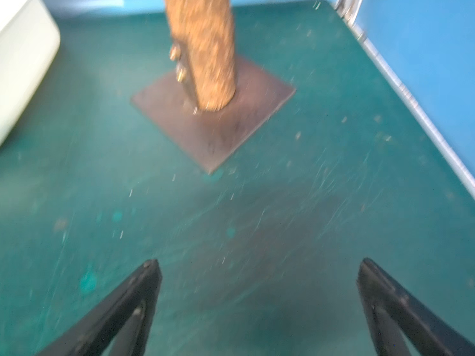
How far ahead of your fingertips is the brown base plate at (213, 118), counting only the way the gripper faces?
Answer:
Roughly 181 mm
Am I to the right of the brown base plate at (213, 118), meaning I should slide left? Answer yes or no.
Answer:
Yes
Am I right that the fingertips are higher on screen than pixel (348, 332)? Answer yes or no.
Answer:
Yes
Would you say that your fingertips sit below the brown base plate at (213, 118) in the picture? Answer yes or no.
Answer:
Yes
